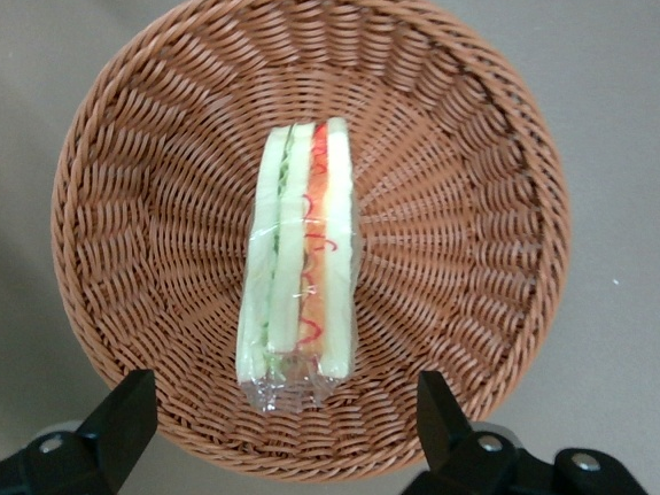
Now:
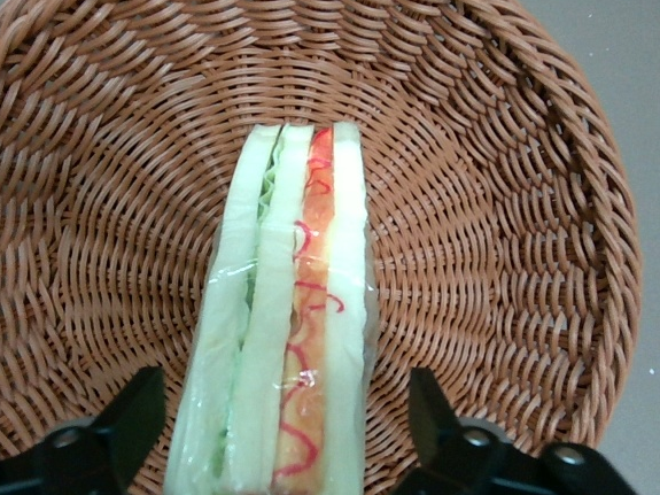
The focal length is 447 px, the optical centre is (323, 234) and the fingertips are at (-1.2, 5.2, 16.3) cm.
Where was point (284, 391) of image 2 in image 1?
[300, 299]
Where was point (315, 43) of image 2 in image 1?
[310, 58]
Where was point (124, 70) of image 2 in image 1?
[177, 101]
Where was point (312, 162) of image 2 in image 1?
[314, 150]
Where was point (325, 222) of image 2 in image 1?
[322, 193]
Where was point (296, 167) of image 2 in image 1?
[302, 156]
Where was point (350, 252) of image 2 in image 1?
[340, 211]
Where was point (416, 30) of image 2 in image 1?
[380, 42]
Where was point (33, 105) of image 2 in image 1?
[123, 135]
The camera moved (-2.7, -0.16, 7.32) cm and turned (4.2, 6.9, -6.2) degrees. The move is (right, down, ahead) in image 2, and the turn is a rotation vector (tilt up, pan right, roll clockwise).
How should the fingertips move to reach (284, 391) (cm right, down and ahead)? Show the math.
In image 1: (300, 299)
Lens distortion: small
Without the rotation = (300, 299) rotated by (-4.2, -6.9, 6.2) degrees = (236, 328)
Shift in y = 328 - 391 = -63 px
Pixels from centre = 328 - 234 = 94 px
Depth = (focal length * move down - pixels from centre * move ahead) / shift = (447 * (-0.16) - 94 * 7.32) / (-63) = (-71.52 - 688.08) / (-63) = -759.6 / (-63) = 12.1 cm
Right of the camera = (x - centre x) * depth / focal length = (284 - 323) * 12.1 / 447 = -1.1 cm
Down from the camera = (y - centre y) * depth / focal length = (391 - 234) * 12.1 / 447 = 4.2 cm
From the fingertips = (right, down, depth) - fingertips = (-1.1, 4.2, 12.1) - (-1.2, 5.2, 16.3) = (0.1, -1.0, -4.2) cm
Between the fingers? maybe
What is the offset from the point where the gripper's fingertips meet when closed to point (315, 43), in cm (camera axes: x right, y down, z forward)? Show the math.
In image 1: (310, 58)
Lens distortion: small
Without the rotation = (310, 58) rotated by (-4.2, -6.9, 6.2) degrees = (274, 90)
Shift in y = 90 - 43 = 47 px
Pixels from centre = 90 - 234 = -144 px
Depth = (focal length * move down - pixels from centre * move ahead) / shift = (447 * (-0.16) - (-144) * 7.32) / 47 = (-71.52 - (-1054.08)) / 47 = 982.56 / 47 = 20.9 cm
Right of the camera = (x - centre x) * depth / focal length = (315 - 323) * 20.9 / 447 = -0.4 cm
Down from the camera = (y - centre y) * depth / focal length = (43 - 234) * 20.9 / 447 = -8.9 cm
From the fingertips = (right, down, depth) - fingertips = (-0.4, -8.9, 20.9) - (-1.2, 5.2, 16.3) = (0.8, -14.1, 4.6) cm
Between the fingers? no
